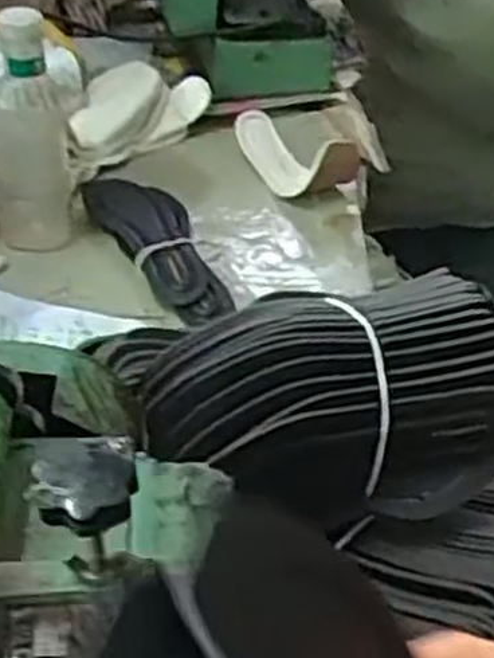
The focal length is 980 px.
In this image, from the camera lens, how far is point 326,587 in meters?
0.313

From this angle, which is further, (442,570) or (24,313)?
(24,313)

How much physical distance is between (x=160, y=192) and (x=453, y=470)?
1.981 feet

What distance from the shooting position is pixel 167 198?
1.133 metres

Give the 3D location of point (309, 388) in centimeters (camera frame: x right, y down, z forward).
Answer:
(3.8, 3.6, 59.3)

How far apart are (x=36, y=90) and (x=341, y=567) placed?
740 mm

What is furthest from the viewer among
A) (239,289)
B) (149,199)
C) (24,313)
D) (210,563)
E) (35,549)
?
(149,199)

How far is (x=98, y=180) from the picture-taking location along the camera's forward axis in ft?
3.784

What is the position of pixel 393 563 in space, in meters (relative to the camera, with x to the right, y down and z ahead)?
(0.096, 0.152, 0.628)

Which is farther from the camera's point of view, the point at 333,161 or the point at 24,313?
the point at 333,161

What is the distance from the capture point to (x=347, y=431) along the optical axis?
0.593 m

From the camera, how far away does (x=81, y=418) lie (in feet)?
1.749

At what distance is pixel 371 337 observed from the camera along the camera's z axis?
24.09 inches

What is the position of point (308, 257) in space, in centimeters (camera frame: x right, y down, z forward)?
(6.7, -7.8, 108.2)

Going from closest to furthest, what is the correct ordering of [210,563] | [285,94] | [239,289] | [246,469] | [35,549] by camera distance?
[210,563] → [35,549] → [246,469] → [239,289] → [285,94]

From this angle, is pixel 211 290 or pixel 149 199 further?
pixel 149 199

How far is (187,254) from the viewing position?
1028 mm

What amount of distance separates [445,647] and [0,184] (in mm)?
782

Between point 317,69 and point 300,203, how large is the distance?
28.6cm

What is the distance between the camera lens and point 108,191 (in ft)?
3.722

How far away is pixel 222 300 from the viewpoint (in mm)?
981

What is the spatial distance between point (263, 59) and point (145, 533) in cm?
93.6

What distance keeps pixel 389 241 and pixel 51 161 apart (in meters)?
1.331
